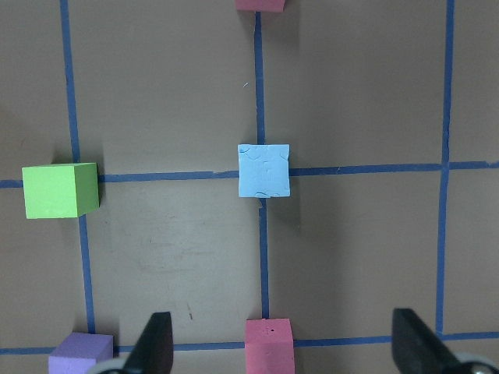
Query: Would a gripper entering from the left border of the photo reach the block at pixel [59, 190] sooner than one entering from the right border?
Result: Yes.
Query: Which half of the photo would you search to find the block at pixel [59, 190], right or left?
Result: Left.
